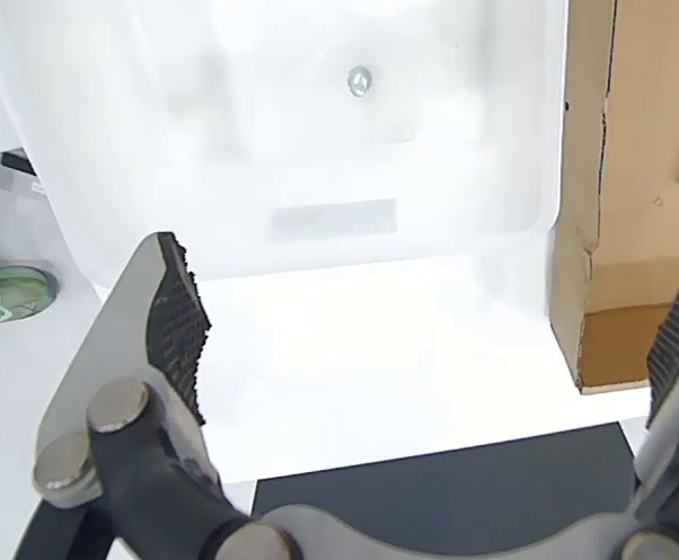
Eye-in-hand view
How far back from the lens is the small nut @ 361,79, in mm?
277 millimetres
I'd like to know which is nearer the camera: pixel 6,378 or pixel 213,379.
Pixel 213,379
How far from the camera would you say pixel 476,232 is, in mm?
232 millimetres
What's the distance from my viewpoint to pixel 178,515, in mm?
77 millimetres
checking depth order, pixel 475,189 or pixel 529,295 nearer the camera?
Pixel 475,189
